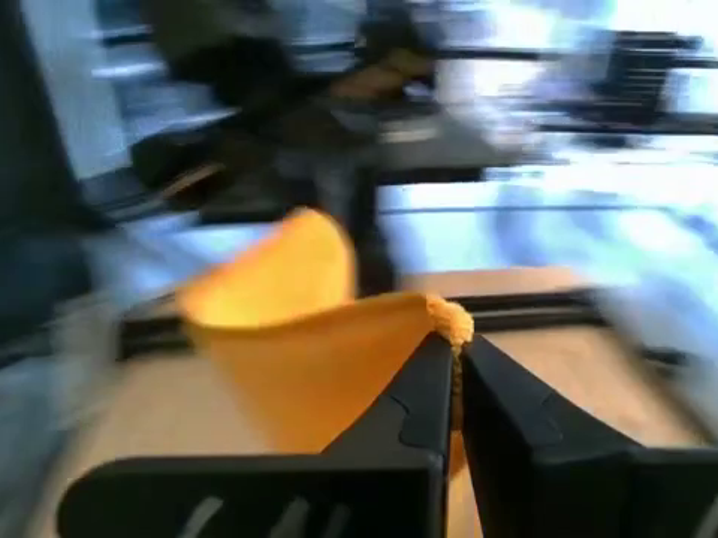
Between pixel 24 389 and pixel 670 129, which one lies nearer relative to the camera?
pixel 24 389

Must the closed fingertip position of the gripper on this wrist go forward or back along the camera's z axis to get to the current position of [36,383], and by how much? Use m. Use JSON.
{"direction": "forward", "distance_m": 0.546}

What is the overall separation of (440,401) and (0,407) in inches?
28.22

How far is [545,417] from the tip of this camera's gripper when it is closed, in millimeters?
43

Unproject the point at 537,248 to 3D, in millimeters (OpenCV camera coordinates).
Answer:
(1004, -113, 2629)

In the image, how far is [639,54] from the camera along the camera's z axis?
104.19 inches

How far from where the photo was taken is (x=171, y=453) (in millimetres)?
556

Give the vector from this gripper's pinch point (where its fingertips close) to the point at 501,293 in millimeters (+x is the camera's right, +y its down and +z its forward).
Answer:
(229, 24, 723)

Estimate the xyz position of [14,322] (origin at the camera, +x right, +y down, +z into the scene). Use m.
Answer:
(-0.463, 0.072, 0.703)

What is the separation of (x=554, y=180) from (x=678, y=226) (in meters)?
0.847

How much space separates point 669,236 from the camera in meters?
2.794

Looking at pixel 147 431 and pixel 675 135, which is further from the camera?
pixel 675 135

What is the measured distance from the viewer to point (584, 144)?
9.596 feet

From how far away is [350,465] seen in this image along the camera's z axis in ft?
0.115

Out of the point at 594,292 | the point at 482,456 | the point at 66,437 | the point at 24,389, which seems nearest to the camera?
the point at 482,456

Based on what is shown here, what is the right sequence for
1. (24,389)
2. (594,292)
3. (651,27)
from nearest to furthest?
(24,389)
(594,292)
(651,27)

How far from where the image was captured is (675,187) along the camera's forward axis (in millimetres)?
3041

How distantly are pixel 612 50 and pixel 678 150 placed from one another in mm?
824

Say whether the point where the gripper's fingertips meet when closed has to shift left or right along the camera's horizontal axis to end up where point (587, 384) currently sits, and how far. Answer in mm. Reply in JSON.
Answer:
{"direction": "right", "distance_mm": 296}

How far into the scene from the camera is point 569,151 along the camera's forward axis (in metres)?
2.953

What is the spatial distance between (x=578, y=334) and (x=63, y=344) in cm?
74.9

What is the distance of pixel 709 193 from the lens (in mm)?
3056

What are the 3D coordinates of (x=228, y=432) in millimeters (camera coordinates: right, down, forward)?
(-150, 191, 581)

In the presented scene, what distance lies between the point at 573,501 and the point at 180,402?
639 mm

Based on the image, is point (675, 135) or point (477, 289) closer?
point (477, 289)

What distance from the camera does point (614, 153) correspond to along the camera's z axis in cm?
294.6

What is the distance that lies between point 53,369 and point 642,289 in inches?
97.44
